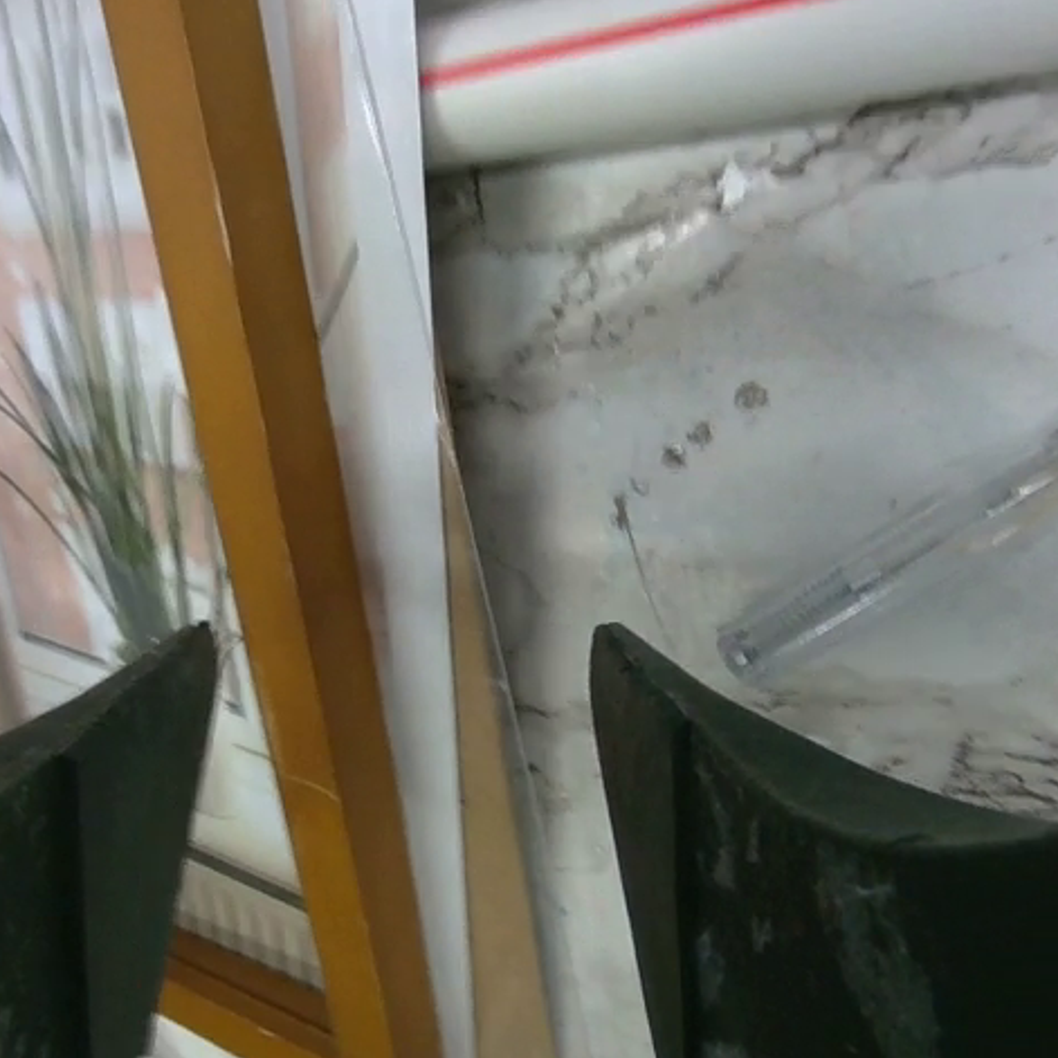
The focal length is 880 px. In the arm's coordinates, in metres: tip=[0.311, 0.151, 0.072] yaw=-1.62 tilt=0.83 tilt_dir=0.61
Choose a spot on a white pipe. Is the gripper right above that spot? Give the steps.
White pipe: pixel (625, 66)
Where the gripper would land: (553, 562)
Error right in the picture ≈ 0.026 m
Error up in the picture ≈ 0.091 m
Picture right, in the arm's axes = (cos(yaw), sin(yaw)) = (cos(-1.62), sin(-1.62)) = (-0.049, -0.999)
Picture up, in the arm's axes = (-sin(yaw), cos(yaw)) = (0.999, -0.049)
Move = error right * picture right + error up * picture up = 0.026 * (-0.049, -0.999) + 0.091 * (0.999, -0.049) = (0.090, -0.030) m
New position = tip + move = (0.311, 0.151) + (0.090, -0.030) = (0.401, 0.121) m
Distance to move = sqrt(0.090^2 + (-0.030)^2) = 0.095 m
Lined up (within 0.02 m)? 0.095 >= 0.02, so no
